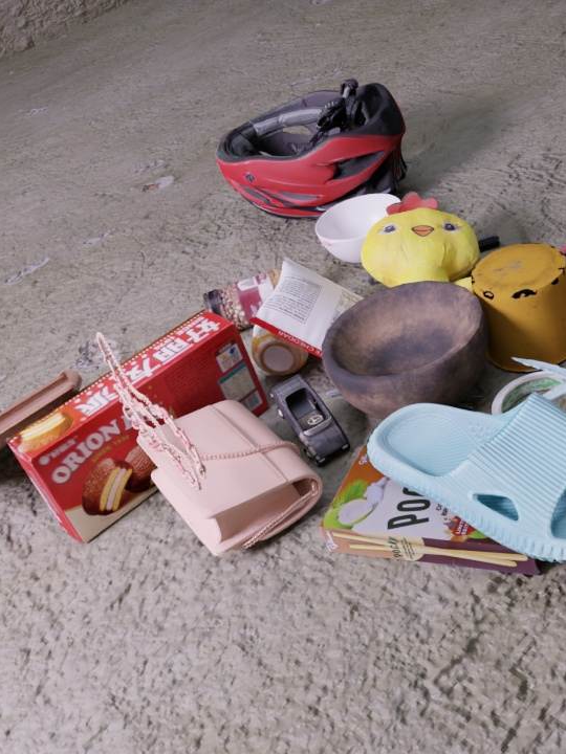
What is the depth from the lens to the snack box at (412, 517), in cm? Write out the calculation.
Edges: (357, 454), (538, 574)
Physical size parallel to the image plane ≈ 18.3 cm
Size in the image = sqrt((538 - 357)^2 + (574 - 454)^2) = 217 px
Focal length ≈ 960 px
Distance from the camera = focal length * physical size / size in the image = 960 * 18.3 / 217 = 81.0 cm
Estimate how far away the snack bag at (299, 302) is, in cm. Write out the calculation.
Edges: (282, 260), (359, 301)
Physical size parallel to the image plane ≈ 9.4 cm
Size in the image = sqrt((359 - 282)^2 + (301 - 260)^2) = 87 px
Distance from the camera = focal length * physical size / size in the image = 960 * 9.4 / 87 = 103.7 cm
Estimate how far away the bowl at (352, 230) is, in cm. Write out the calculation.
Edges: (385, 193), (341, 261)
Physical size parallel to the image plane ≈ 10.2 cm
Size in the image = sqrt((385 - 341)^2 + (261 - 193)^2) = 81 px
Distance from the camera = focal length * physical size / size in the image = 960 * 10.2 / 81 = 120.9 cm
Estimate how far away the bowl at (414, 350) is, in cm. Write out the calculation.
Edges: (321, 350), (486, 350)
Physical size parallel to the image plane ≈ 16.0 cm
Size in the image = 486 - 321 = 165 px
Distance from the camera = focal length * physical size / size in the image = 960 * 16.0 / 165 = 93.1 cm
